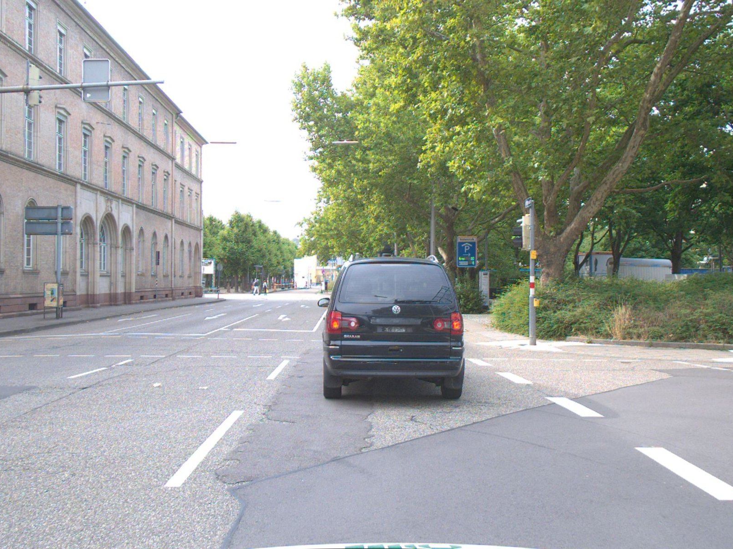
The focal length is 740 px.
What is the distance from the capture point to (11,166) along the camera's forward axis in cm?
2812

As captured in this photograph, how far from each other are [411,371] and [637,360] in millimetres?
8517

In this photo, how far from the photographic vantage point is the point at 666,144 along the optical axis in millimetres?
21153

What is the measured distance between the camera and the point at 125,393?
31.9 ft

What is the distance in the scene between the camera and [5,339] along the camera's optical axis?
20.5 metres

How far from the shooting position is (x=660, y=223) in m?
36.8

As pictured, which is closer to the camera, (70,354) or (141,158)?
(70,354)

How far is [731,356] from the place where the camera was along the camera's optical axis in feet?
50.7

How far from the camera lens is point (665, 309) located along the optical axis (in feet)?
61.1

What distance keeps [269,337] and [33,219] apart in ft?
44.8

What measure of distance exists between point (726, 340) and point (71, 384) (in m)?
13.9

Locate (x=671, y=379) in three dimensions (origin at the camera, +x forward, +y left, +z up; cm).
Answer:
(1138, -468, -154)

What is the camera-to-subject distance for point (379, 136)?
1353 inches

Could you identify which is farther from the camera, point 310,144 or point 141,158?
point 141,158

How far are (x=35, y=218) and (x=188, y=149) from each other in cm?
3373

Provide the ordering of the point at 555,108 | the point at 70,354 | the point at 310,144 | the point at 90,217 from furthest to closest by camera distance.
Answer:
the point at 310,144
the point at 90,217
the point at 555,108
the point at 70,354

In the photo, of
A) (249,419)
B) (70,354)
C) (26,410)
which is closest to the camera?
(249,419)

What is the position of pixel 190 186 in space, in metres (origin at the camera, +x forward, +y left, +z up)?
(62.44, 14.85, 7.11)

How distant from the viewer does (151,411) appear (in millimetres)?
8336

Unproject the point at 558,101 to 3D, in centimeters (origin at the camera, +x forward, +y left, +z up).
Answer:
(1753, -455, 392)

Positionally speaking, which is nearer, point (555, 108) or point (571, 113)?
point (571, 113)

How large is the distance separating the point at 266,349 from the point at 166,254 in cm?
3876

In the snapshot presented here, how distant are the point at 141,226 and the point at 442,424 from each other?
1640 inches
